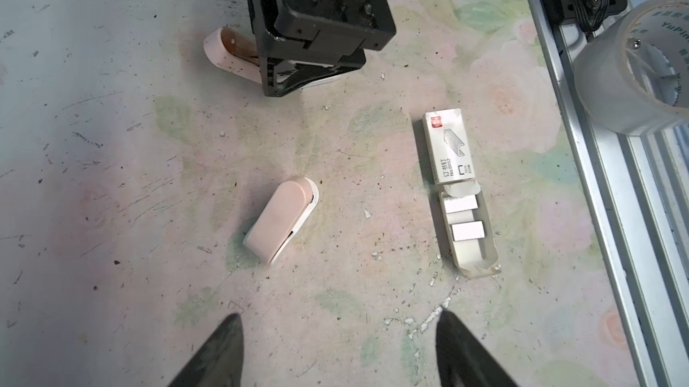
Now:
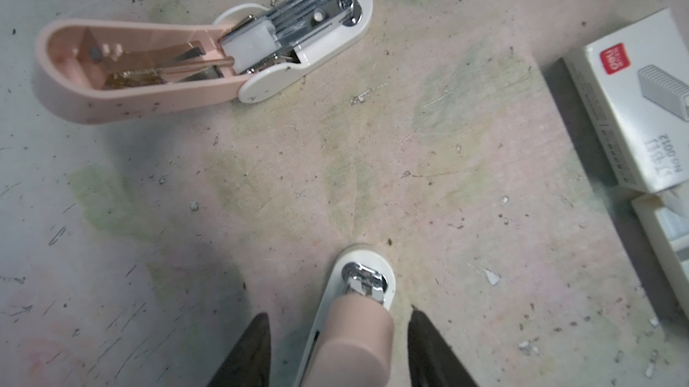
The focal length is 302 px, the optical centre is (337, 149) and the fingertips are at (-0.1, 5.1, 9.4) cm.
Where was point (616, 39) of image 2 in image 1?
[438, 113]
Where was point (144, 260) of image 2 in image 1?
[182, 155]
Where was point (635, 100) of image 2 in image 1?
[441, 141]
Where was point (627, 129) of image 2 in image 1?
[435, 153]
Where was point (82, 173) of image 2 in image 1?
[164, 98]
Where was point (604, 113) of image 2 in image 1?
[430, 145]
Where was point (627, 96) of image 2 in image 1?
[438, 139]
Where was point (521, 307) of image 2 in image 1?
[377, 233]
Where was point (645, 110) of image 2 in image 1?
[443, 146]
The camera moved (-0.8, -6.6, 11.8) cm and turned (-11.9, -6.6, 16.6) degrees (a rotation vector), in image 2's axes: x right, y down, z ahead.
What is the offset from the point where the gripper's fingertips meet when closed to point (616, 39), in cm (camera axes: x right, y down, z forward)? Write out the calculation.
Match in image 1: (438, 113)
Lens distortion: small
Without the rotation = (438, 113) rotated by (11.9, 6.6, -16.6) degrees = (459, 8)
Disparity in x = 459 − 616 = -157 px
Pixels from centre = 459 − 337 = 122 px
Depth = (focal length × move right − pixels from centre × move ahead) / disparity = (302 × (-0.8) − 122 × 11.8) / (-157) = (-241.6 − 1439.6) / (-157) = -1681.2 / (-157) = 10.7 cm
Right of the camera ≈ 9.9 cm
Down from the camera ≈ -3.7 cm
From the fingertips = (right, down, depth) − fingertips = (9.9, -3.7, 10.7) − (-0.1, 5.1, 9.4) = (10.0, -8.8, 1.3) cm
Between the fingers? no
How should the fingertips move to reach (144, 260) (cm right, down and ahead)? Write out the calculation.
Match in image 1: (182, 155)
Lens distortion: small
Without the rotation = (182, 155) rotated by (11.9, 6.6, -16.6) degrees = (222, 131)
Disparity in y = 131 − 260 = -129 px
Pixels from centre = 131 − 149 = -18 px
Depth = (focal length × move down − pixels from centre × move ahead) / disparity = (302 × (-6.6) − (-18) × 11.8) / (-129) = (-1993.2 − (-212.4)) / (-129) = -1780.8 / (-129) = 13.8 cm
Right of the camera ≈ -8.8 cm
Down from the camera ≈ 4.7 cm
From the fingertips = (right, down, depth) − fingertips = (-8.8, 4.7, 13.8) − (-0.1, 5.1, 9.4) = (-8.7, -0.4, 4.4) cm
Between the fingers? no
